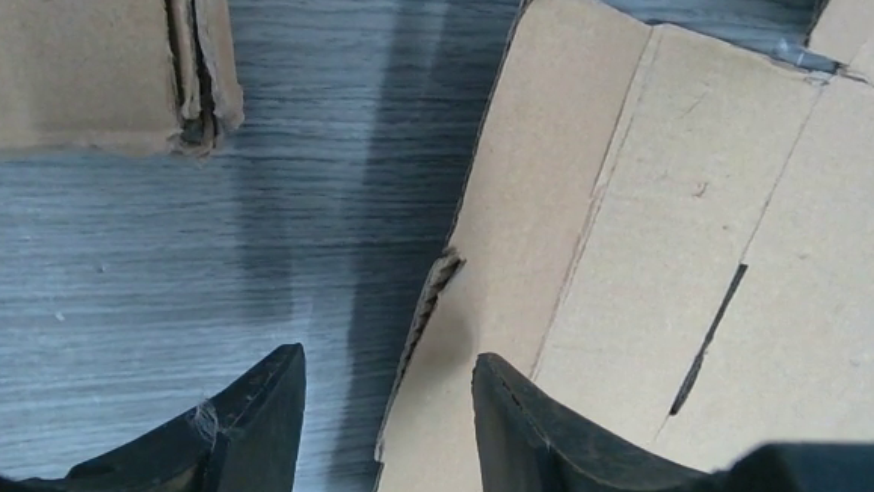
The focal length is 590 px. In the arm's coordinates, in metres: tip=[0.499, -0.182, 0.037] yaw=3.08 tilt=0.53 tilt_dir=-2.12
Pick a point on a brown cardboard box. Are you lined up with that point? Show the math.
Brown cardboard box: pixel (56, 35)
Spot straight below the gripper: (364, 319)
Error right in the picture ≈ -0.052 m
Error up in the picture ≈ 0.074 m
Picture right, in the arm's axes = (cos(yaw), sin(yaw)) = (cos(3.08), sin(3.08)) = (-0.998, 0.062)
Picture up, in the arm's axes = (-sin(yaw), cos(yaw)) = (-0.062, -0.998)
Move = error right * picture right + error up * picture up = -0.052 * (-0.998, 0.062) + 0.074 * (-0.062, -0.998) = (0.047, -0.077) m
Target = tip + move = (0.499, -0.182) + (0.047, -0.077) = (0.546, -0.259) m
Distance to move = sqrt(0.047^2 + (-0.077)^2) = 0.090 m
Lined up (within 0.02 m)? 0.090 >= 0.02, so no
